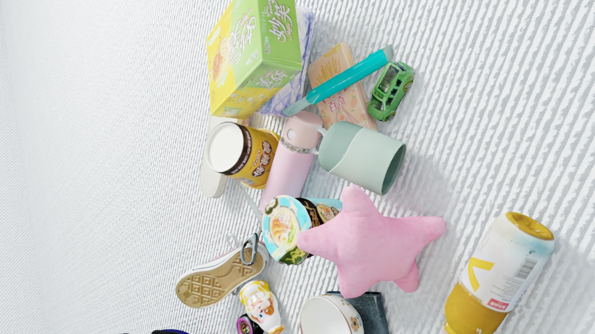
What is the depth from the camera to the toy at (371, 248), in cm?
59.8
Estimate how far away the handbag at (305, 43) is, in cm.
75.4
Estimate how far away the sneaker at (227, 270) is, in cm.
89.5
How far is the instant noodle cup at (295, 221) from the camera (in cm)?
68.7
